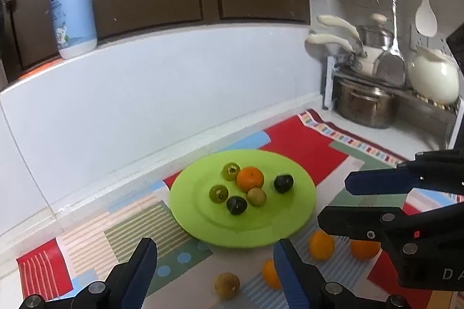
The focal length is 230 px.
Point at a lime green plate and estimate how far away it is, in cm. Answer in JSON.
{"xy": [261, 226], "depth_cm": 30.3}
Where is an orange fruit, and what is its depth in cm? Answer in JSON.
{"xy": [250, 177], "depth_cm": 34.3}
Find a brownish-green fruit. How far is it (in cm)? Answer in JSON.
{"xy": [256, 198], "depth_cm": 32.4}
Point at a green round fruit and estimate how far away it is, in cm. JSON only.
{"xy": [218, 193], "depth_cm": 33.8}
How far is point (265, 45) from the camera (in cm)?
41.3
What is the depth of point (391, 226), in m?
0.086
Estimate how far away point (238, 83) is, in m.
0.421
